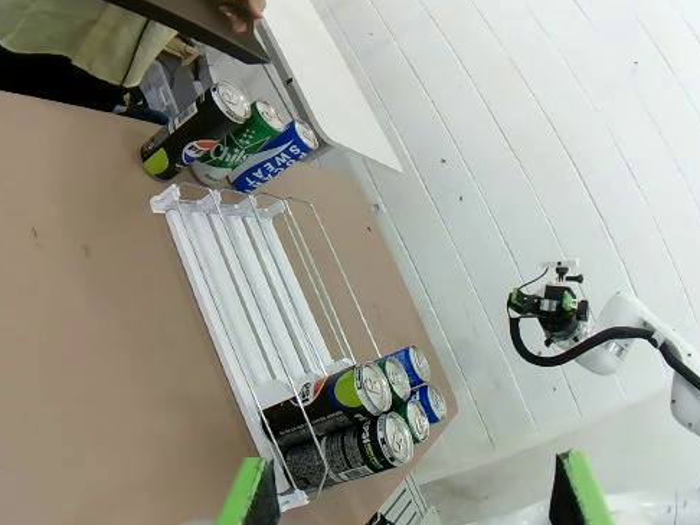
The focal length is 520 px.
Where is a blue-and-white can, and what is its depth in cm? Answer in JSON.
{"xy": [295, 141], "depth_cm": 67.6}
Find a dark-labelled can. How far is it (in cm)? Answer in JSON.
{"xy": [378, 446], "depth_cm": 48.8}
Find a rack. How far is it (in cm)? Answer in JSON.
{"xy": [231, 235], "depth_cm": 66.3}
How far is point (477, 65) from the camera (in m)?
1.875
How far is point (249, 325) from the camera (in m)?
0.614
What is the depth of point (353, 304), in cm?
89.5
